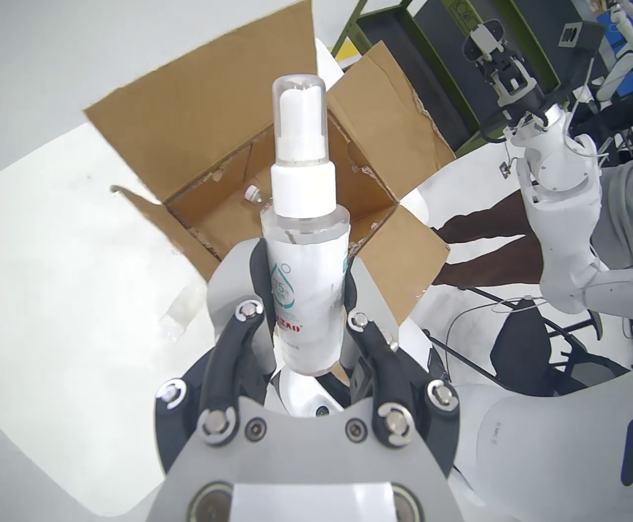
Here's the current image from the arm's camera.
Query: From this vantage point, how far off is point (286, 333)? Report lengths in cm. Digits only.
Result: 12.8
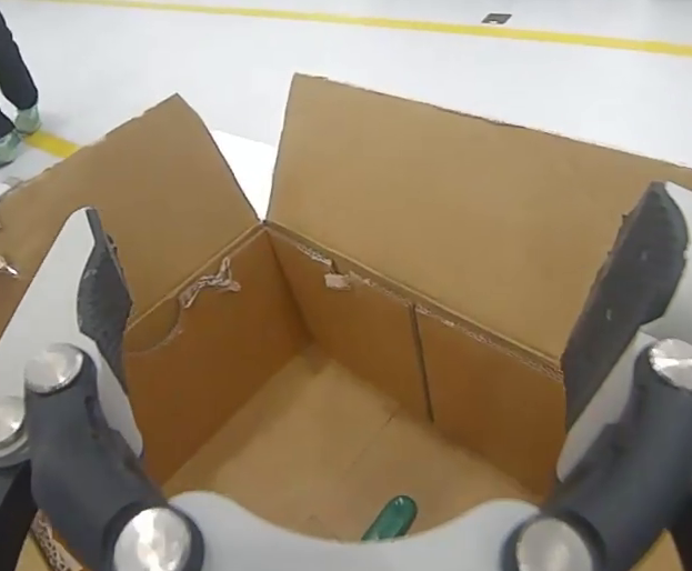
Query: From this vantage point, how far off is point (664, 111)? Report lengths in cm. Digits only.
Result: 164.6
